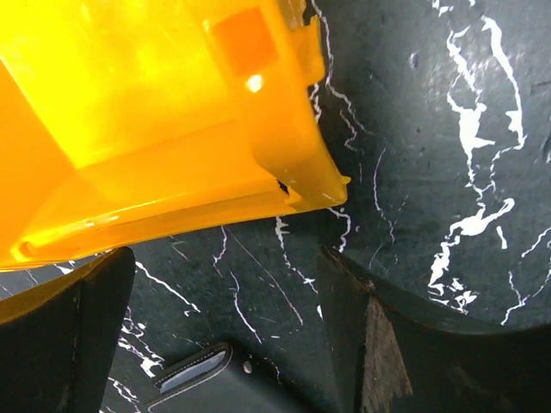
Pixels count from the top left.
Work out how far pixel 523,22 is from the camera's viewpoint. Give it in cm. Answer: The depth is 11.0 centimeters.
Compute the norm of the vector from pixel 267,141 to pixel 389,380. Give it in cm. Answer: approx 5.7 centimeters
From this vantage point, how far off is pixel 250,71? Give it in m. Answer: Looks like 0.069 meters.
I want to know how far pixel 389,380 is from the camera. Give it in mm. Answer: 80 millimeters, roughly.
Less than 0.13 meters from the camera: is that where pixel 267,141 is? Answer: yes
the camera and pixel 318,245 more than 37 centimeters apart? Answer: no
